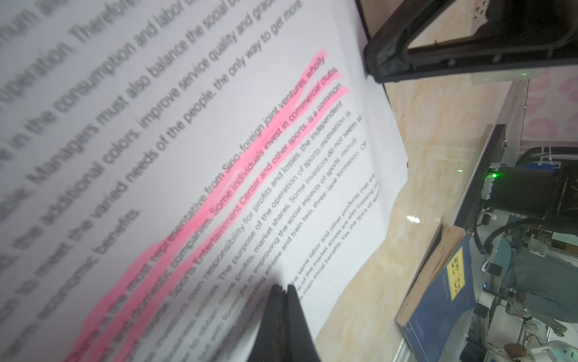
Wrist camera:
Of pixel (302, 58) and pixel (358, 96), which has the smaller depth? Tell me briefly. Pixel (302, 58), I think.
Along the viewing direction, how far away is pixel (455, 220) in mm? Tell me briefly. Close to 286 mm.
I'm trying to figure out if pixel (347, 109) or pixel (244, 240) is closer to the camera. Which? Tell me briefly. Going with pixel (244, 240).
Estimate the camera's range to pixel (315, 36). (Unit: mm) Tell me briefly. It's 79 mm away.
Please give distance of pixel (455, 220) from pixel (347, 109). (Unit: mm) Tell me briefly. Somewhere around 297 mm.
